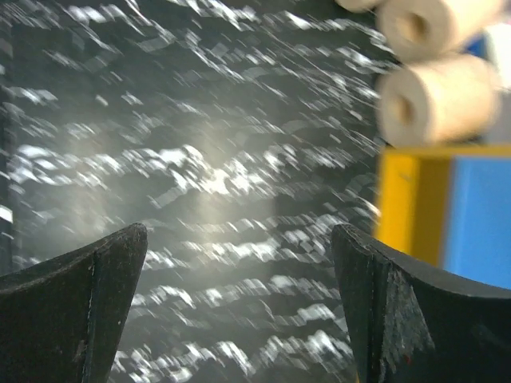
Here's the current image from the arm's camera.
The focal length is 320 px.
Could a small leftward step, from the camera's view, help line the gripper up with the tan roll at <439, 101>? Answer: No
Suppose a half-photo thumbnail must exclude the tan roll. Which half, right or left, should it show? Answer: Left
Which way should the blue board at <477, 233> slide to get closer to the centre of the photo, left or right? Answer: Left
